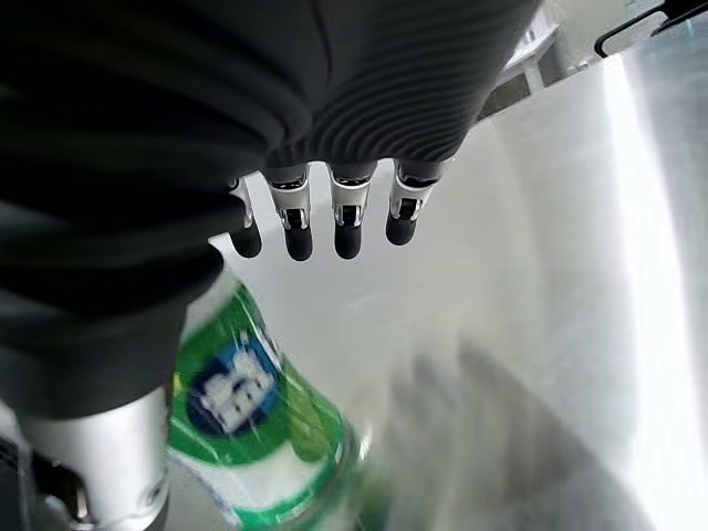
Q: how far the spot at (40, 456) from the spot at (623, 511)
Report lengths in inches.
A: Best guess: 5.2 in.
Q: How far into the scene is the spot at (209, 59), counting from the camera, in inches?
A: The camera is 1.7 in from the spot at (209, 59).
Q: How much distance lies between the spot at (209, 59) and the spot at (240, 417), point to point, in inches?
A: Best guess: 3.7 in.
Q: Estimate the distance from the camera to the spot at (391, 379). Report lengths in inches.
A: Depth: 7.0 in.
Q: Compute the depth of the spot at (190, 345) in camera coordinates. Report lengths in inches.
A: Approximately 4.0 in.
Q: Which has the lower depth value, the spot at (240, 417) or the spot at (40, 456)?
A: Should be the spot at (40, 456).
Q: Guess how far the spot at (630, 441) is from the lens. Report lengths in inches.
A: Estimated at 4.0 in.
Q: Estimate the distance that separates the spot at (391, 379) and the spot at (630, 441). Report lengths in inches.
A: It comes to 3.8 in.
